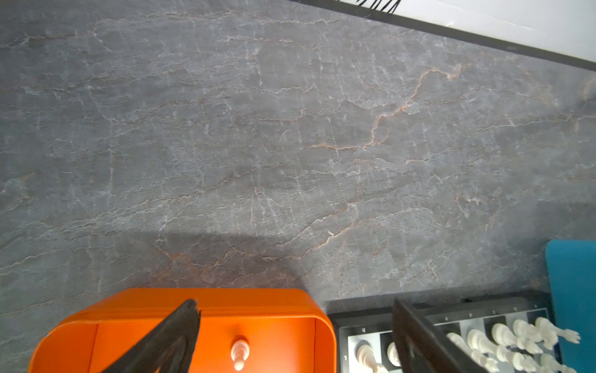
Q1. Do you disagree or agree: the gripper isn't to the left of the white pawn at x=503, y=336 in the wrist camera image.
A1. Disagree.

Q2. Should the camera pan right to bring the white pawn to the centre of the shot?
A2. Yes.

